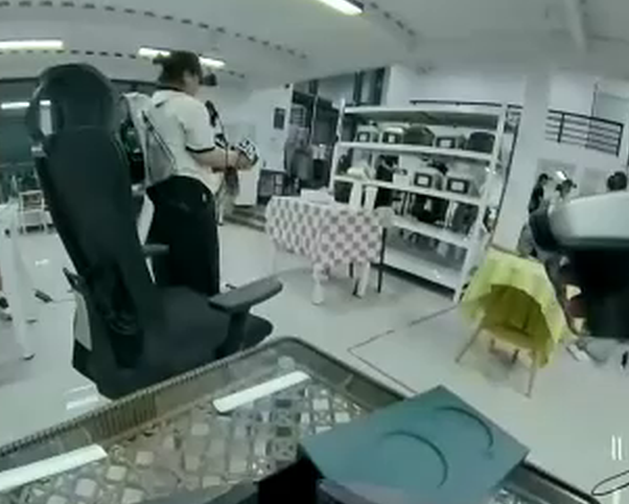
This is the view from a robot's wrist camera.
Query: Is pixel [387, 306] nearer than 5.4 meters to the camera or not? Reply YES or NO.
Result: YES
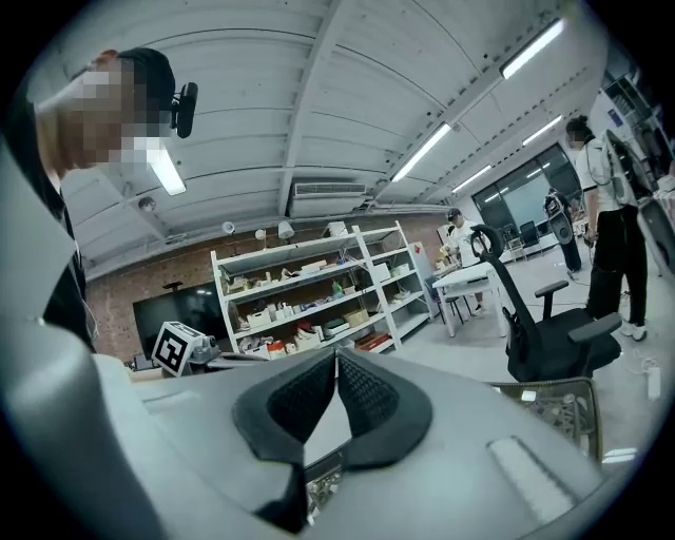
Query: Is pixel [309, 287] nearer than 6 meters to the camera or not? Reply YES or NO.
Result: YES
